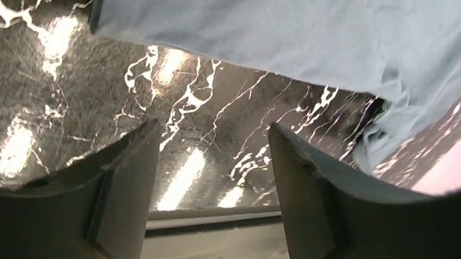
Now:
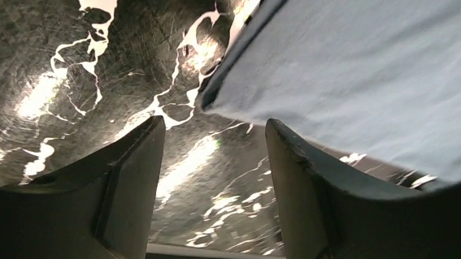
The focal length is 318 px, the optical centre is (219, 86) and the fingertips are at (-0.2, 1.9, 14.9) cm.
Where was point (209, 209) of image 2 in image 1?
[233, 169]
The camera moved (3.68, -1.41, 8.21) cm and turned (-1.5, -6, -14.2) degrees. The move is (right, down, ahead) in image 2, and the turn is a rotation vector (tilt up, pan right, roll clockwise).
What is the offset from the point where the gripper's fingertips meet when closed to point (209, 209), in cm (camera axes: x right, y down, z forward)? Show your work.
Same point in image 1: (233, 169)
Lens distortion: small
Without the rotation = (233, 169) rotated by (1.5, 6, 14.2) degrees = (246, 166)
Parallax in y = 166 - 209 = -43 px
Pixels from centre = 166 - 86 = 80 px
Depth = (focal length * move down - pixels from centre * move ahead) / parallax = (318 * (-1.41) - 80 * 8.21) / (-43) = (-448.38 - 656.8) / (-43) = -1105.18 / (-43) = 25.7 cm
Right of the camera = (x - centre x) * depth / focal length = (209 - 219) * 25.7 / 318 = -0.8 cm
Down from the camera = (y - centre y) * depth / focal length = (209 - 86) * 25.7 / 318 = 9.9 cm
Offset = (right, down, depth) - fingertips = (-0.8, 9.9, 25.7) - (-0.2, 1.9, 14.9) = (-0.6, 8.0, 10.8) cm
Between the fingers? no
